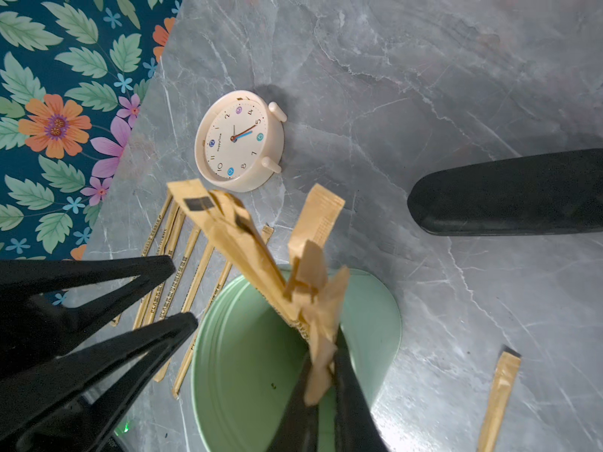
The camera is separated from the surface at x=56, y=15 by 45 centimeters.
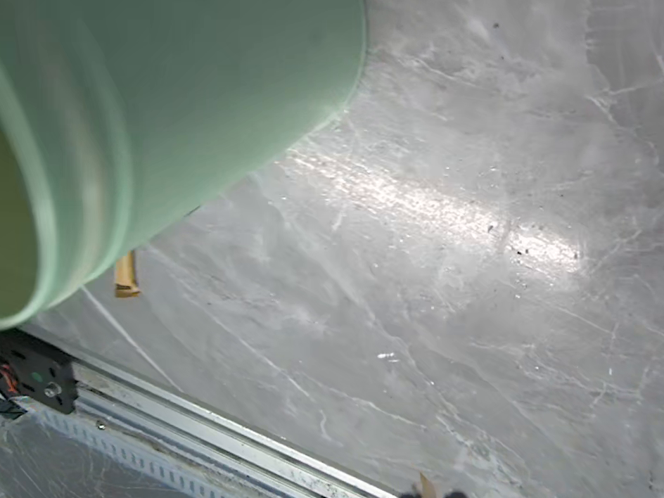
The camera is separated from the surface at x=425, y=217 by 24 centimeters.
